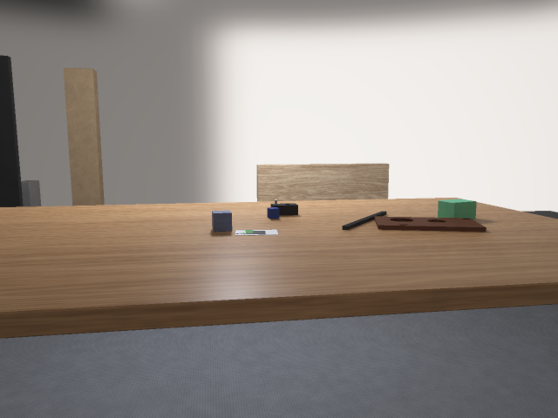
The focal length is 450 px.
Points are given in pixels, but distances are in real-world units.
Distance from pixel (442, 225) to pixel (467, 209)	171 millimetres
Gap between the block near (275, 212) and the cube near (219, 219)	143 millimetres
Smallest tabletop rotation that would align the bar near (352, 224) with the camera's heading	32°
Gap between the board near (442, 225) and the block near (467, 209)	9 millimetres
